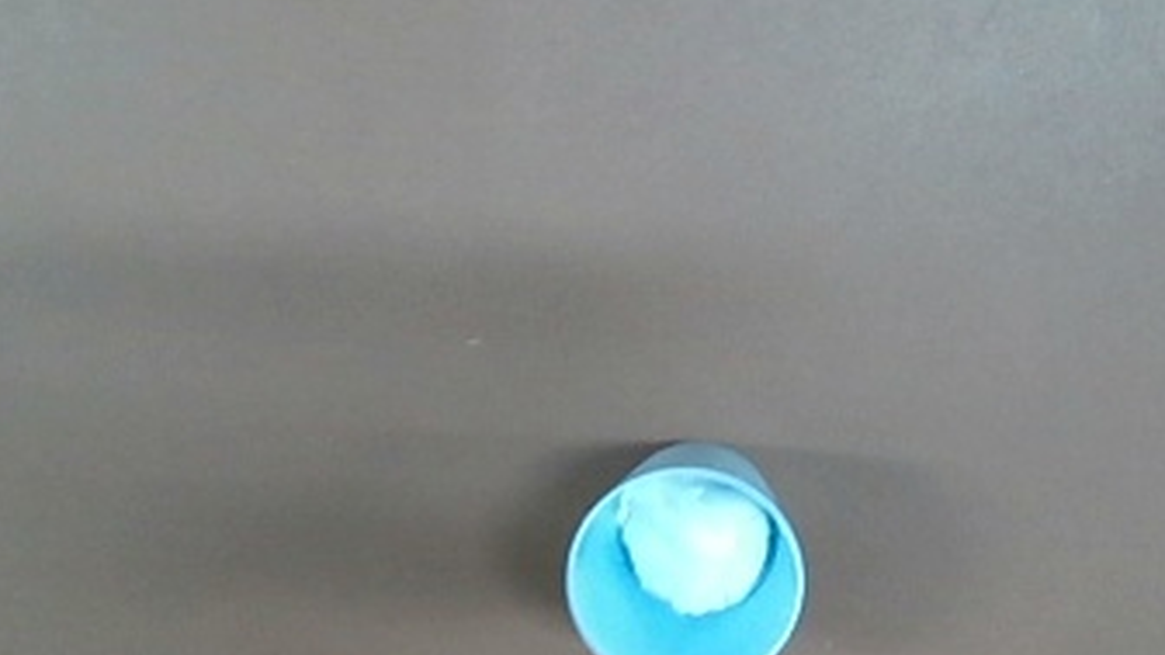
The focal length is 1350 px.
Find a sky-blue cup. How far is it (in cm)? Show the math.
Pixel: (667, 649)
Endpoints: (580, 633), (787, 520)
Apparent size = √((787 - 580)² + (633 - 520)²) = 236 px
Real size ≈ 8.4 cm
Depth = focal length × real size / apparent size = 1350 × 8.4 / 236 = 48.1 cm
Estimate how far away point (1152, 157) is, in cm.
46.0
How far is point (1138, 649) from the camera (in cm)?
51.3
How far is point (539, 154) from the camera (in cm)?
47.4
